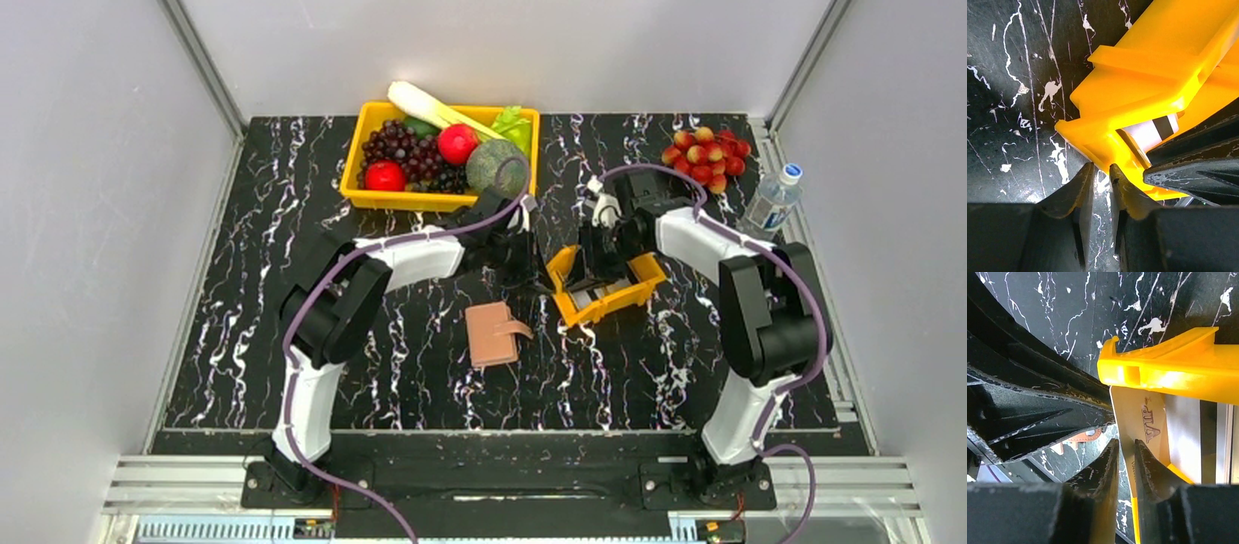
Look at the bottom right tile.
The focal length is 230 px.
Test item: indicate whether the credit cards seen at (1146, 423) is located left or right of the gripper. Answer: Right.
